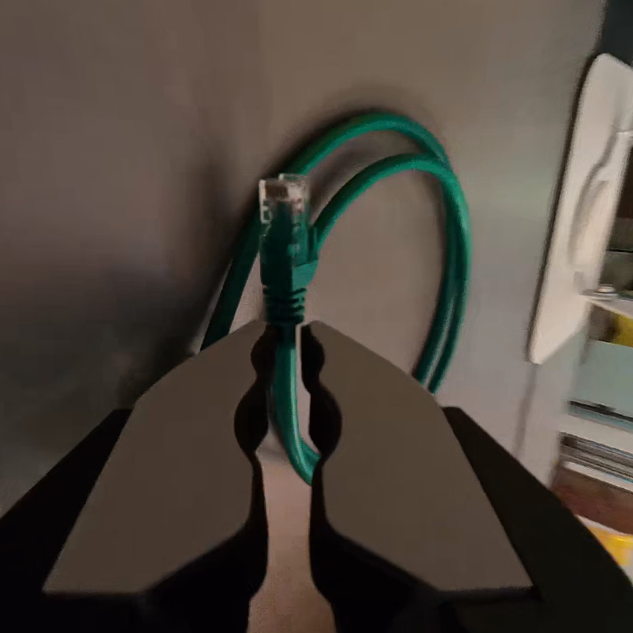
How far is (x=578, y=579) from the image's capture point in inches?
2.53

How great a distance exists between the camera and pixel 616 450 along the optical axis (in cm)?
399.8

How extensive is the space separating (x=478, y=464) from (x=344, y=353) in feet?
0.13

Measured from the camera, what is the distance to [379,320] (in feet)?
0.71

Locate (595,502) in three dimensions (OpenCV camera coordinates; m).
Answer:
(1.541, 1.045, 2.695)

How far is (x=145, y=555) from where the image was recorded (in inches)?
2.55

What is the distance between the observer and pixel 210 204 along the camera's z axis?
0.441 ft

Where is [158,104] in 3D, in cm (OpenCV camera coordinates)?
(-3.8, -4.9, 11.7)

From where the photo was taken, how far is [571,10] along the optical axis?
302 millimetres

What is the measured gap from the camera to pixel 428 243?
0.769 feet

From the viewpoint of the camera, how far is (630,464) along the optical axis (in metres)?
3.93

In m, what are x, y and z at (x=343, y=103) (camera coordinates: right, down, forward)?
(0.008, -0.069, 0.168)

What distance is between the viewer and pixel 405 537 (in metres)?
0.07

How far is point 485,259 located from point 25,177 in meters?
0.25
